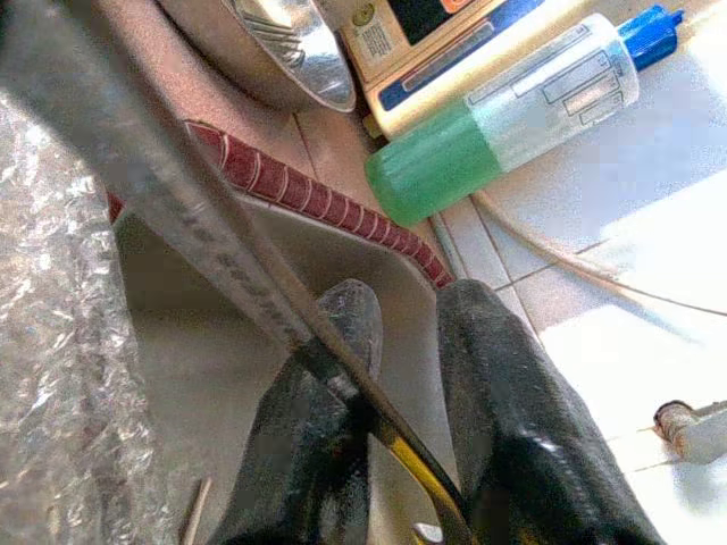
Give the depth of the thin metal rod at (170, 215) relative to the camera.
approximately 1.9 in
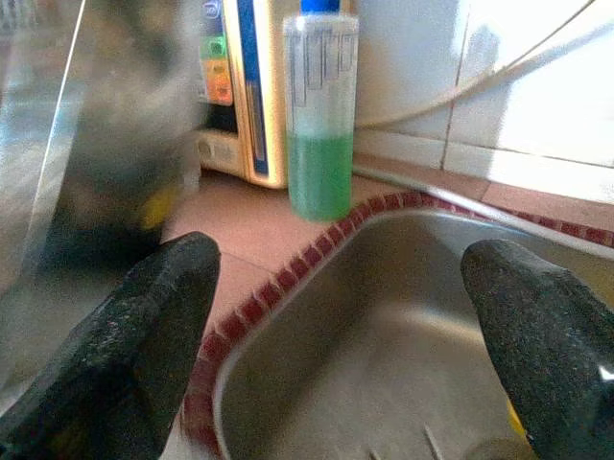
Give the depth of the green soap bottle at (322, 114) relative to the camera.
approximately 12.2 in
